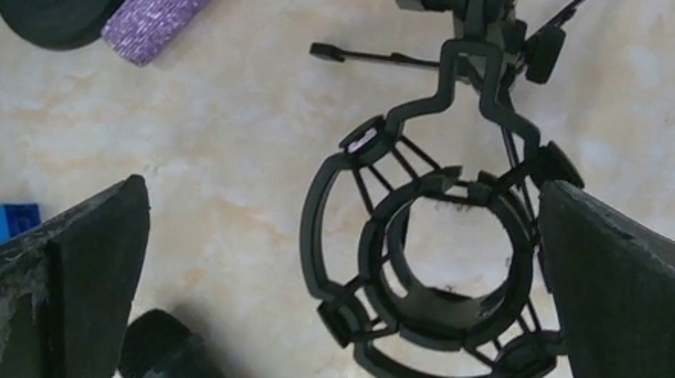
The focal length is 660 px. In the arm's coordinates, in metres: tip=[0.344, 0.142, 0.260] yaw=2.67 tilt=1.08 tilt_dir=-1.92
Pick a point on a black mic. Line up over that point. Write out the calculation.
Black mic: pixel (168, 372)
Going straight down, the gripper lands at: (388, 206)
Gap right in the image ≈ -0.150 m
Gap up in the image ≈ -0.083 m
Image right, in the arm's axes = (cos(yaw), sin(yaw)) = (cos(2.67), sin(2.67)) = (-0.891, 0.454)
Image up, in the arm's axes = (-sin(yaw), cos(yaw)) = (-0.454, -0.891)
Move = gap right * image right + gap up * image up = -0.150 * (-0.891, 0.454) + (-0.083) * (-0.454, -0.891) = (0.171, 0.006) m
New position = tip + move = (0.344, 0.142) + (0.171, 0.006) = (0.515, 0.148) m
Distance to move = sqrt(0.171^2 + 0.006^2) = 0.171 m
Lined up before moving (within 0.02 m)? 0.171 >= 0.02, so no
